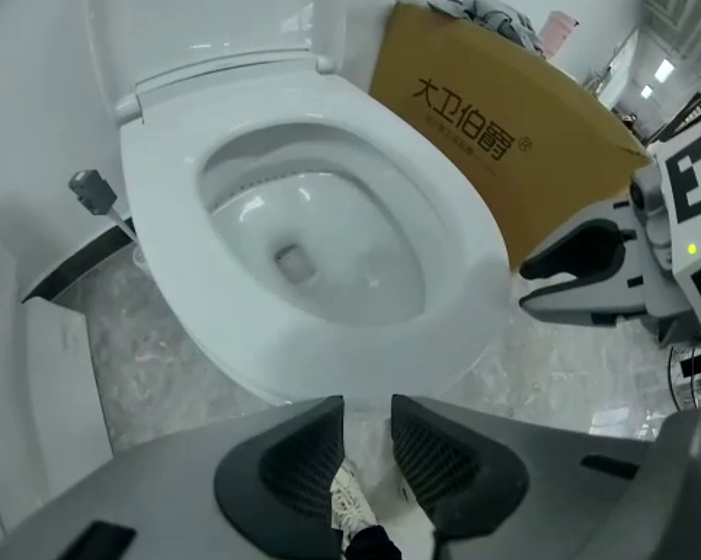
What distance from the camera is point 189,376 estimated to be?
1.461 ft

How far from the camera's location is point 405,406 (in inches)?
3.27

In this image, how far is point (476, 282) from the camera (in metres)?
0.181

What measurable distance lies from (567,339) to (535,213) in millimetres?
753

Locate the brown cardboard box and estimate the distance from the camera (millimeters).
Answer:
[486, 156], 478 millimeters

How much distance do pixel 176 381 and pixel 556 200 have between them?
1009 millimetres

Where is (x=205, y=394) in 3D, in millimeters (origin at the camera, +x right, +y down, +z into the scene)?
(-348, 267, 435)

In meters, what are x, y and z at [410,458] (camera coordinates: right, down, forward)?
(0.025, 0.078, 0.076)

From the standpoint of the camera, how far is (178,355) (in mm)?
460

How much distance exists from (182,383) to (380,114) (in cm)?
66.8

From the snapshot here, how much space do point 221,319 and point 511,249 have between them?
2.267 feet

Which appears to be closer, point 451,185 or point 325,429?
point 325,429

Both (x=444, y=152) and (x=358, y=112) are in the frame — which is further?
(x=444, y=152)

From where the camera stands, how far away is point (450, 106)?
0.481m

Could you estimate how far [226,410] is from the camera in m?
0.428

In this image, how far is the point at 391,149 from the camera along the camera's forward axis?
22.6 centimetres

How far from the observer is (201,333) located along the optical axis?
0.379 feet

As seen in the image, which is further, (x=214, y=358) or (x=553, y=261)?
(x=553, y=261)
